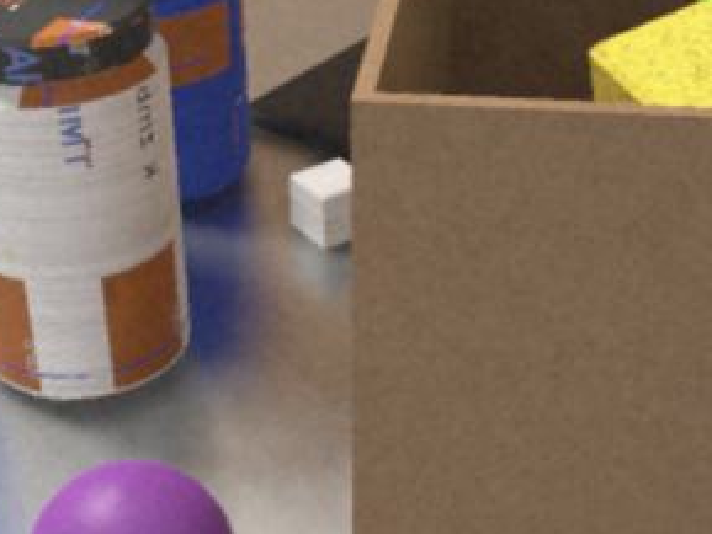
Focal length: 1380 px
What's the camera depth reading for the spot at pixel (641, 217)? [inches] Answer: The photo places the spot at pixel (641, 217) at a depth of 11.2 in.
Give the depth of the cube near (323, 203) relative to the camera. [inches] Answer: The cube near (323, 203) appears at a camera distance of 21.2 in.
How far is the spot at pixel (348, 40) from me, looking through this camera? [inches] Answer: The estimated depth of the spot at pixel (348, 40) from the camera is 28.7 in.
